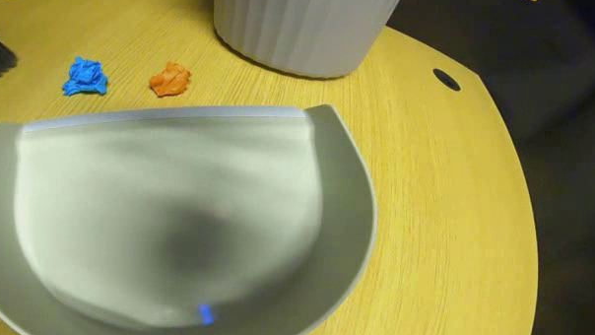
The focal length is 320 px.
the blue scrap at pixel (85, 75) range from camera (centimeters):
23.9
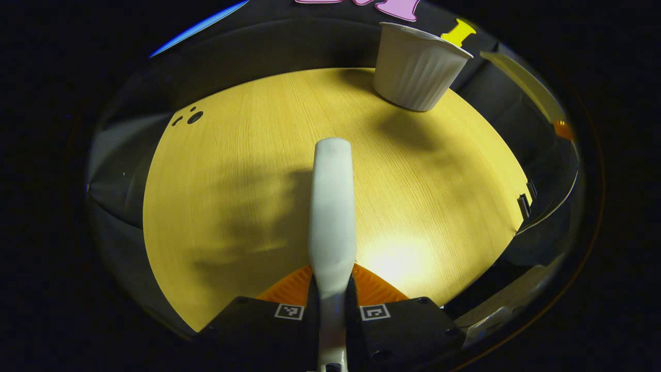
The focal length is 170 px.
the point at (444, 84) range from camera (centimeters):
19.1
